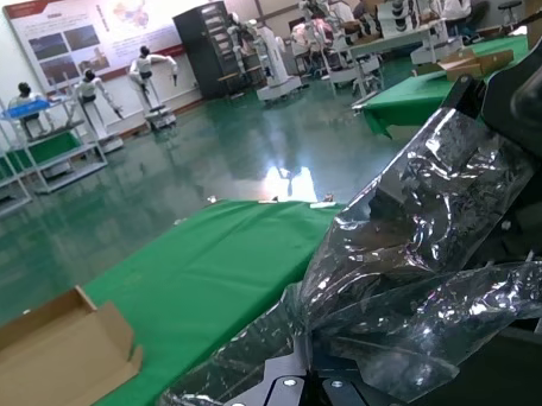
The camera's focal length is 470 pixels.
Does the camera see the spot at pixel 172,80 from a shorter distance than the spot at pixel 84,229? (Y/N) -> N
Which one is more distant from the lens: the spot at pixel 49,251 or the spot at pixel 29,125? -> the spot at pixel 29,125
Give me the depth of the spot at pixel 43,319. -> 1.10 m
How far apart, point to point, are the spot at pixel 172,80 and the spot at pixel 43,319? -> 7.92 m
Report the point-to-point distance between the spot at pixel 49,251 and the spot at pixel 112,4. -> 5.25 m
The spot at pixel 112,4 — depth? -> 7.95 m
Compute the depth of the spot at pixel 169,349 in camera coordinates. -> 0.87 m
